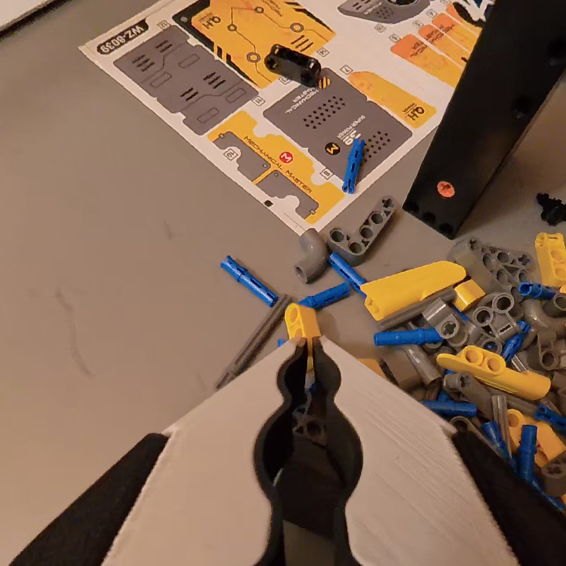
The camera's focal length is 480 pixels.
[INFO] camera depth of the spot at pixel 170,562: 2.5 inches
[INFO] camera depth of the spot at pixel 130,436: 5.9 inches
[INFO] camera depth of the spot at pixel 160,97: 8.9 inches
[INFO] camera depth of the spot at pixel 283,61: 9.1 inches
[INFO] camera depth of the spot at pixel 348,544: 2.6 inches
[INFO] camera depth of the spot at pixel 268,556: 2.5 inches
